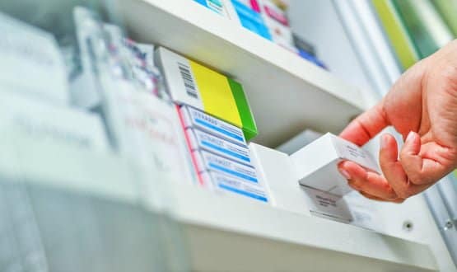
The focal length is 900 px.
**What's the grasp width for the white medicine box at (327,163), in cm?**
6.5 cm

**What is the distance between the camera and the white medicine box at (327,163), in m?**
0.960 m

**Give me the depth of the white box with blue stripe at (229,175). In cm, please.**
85.7 cm

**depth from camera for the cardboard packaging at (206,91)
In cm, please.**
94.1 cm

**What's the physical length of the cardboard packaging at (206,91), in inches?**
5.1 in

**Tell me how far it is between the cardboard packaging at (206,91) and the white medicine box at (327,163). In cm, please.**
15.0 cm

